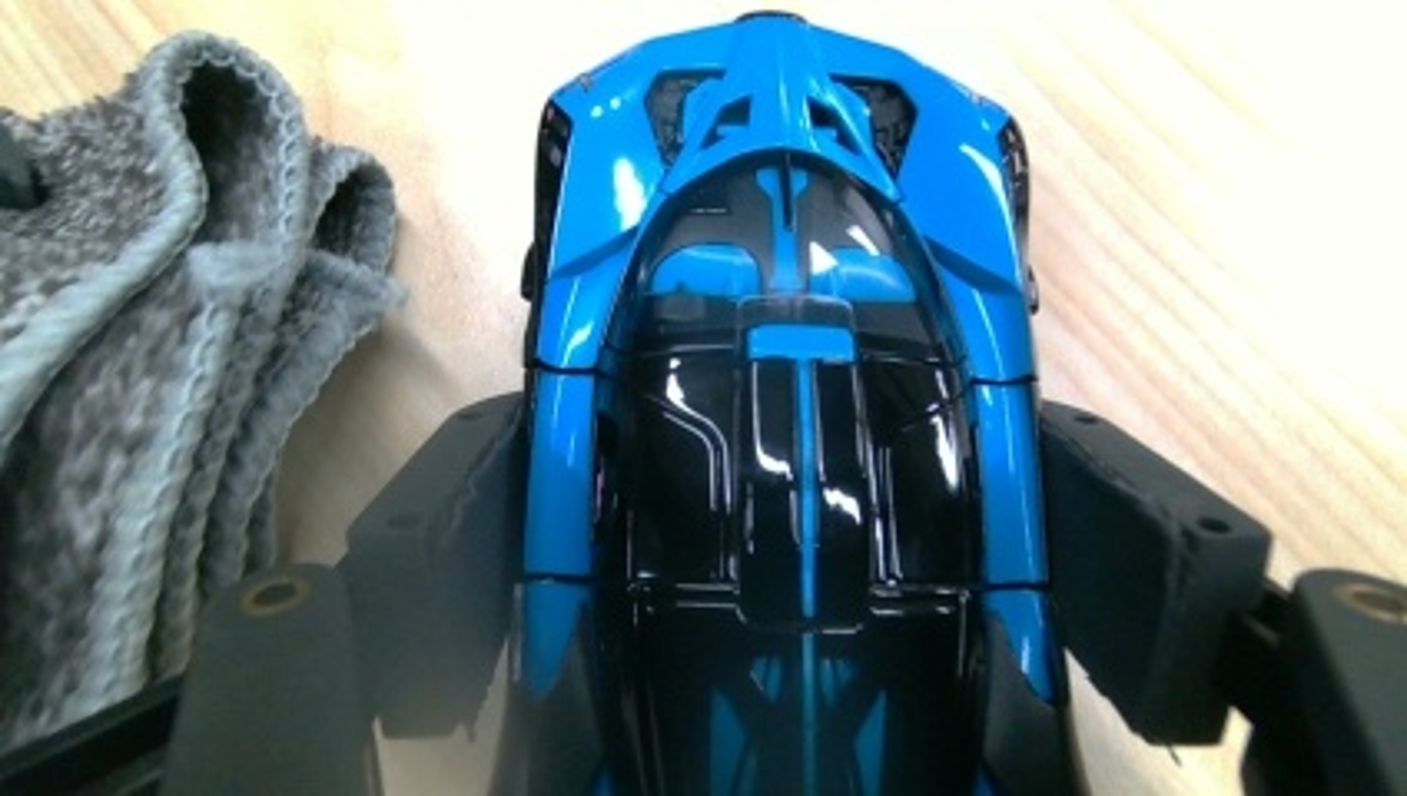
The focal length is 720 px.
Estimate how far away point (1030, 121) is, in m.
0.126
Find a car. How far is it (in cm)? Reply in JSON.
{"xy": [788, 638], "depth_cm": 6.8}
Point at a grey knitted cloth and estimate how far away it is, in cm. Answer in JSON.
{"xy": [197, 286], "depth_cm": 8.7}
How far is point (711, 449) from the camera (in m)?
0.072
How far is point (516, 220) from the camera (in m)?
0.122
